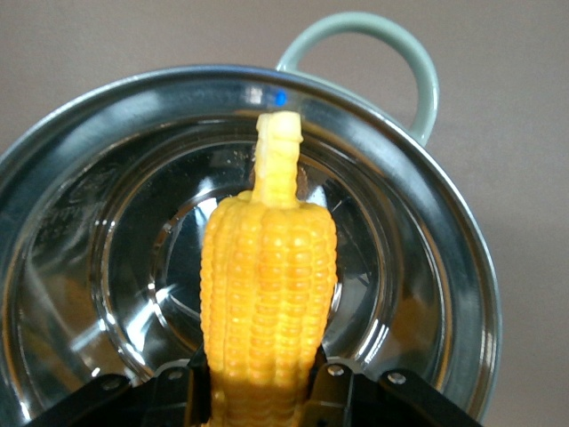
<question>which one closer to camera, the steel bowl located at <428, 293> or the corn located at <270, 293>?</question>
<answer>corn</answer>
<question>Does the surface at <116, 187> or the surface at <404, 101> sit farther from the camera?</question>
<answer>surface at <404, 101></answer>
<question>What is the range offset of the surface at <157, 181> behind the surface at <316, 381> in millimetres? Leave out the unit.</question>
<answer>77</answer>
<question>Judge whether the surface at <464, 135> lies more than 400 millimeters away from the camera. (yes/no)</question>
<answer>no</answer>
